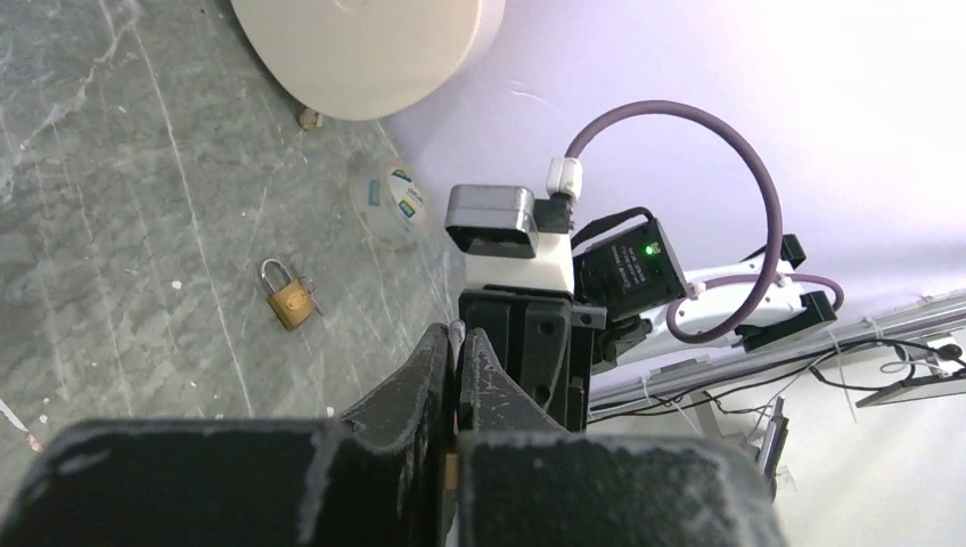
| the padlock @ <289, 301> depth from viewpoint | 406 millimeters |
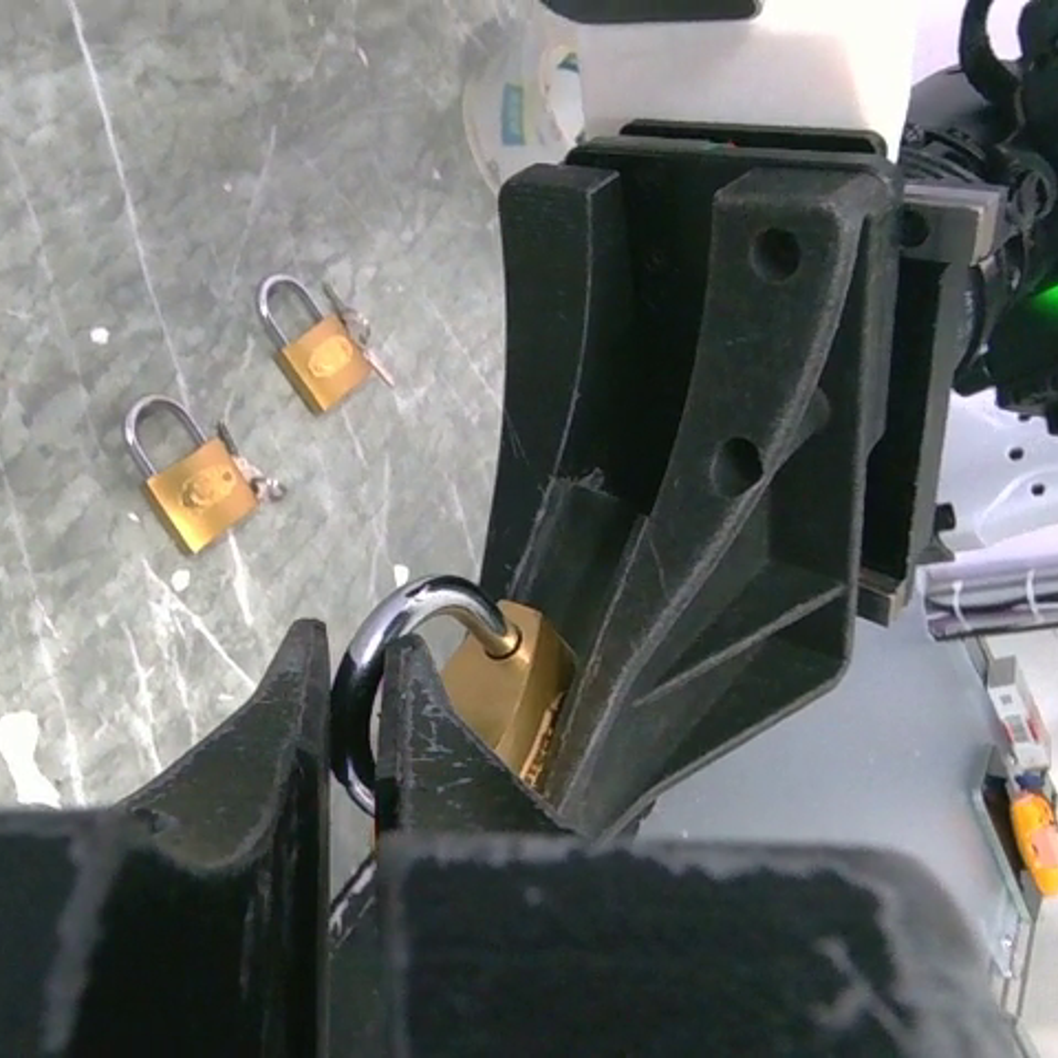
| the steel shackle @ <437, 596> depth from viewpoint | 146 millimeters |
